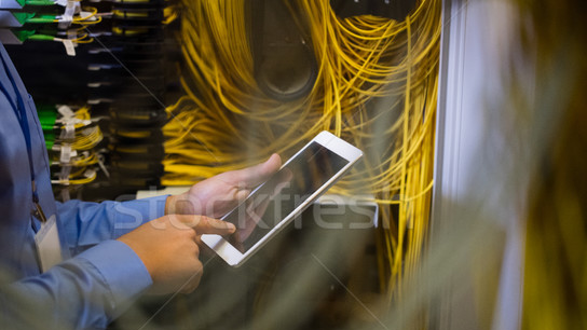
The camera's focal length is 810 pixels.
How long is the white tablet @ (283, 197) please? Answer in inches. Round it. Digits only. 8
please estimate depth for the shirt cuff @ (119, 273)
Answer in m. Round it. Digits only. 0.92
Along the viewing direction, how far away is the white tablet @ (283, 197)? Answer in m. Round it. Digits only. 0.93
